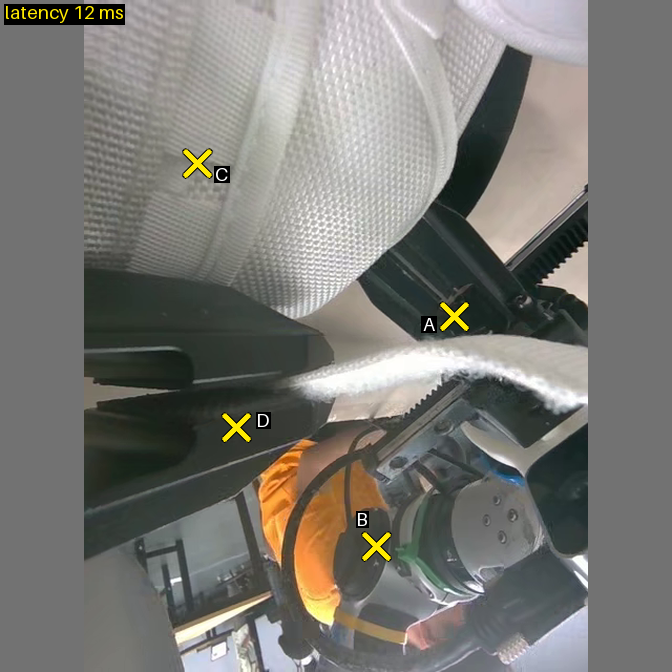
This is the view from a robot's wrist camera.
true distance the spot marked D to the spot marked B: 23.1 centimetres.
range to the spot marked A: 11.6 centimetres.
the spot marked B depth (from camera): 25.6 centimetres.
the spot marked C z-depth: 6.4 centimetres.
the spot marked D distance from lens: 6.1 centimetres.
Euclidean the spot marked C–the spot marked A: 7.8 centimetres.
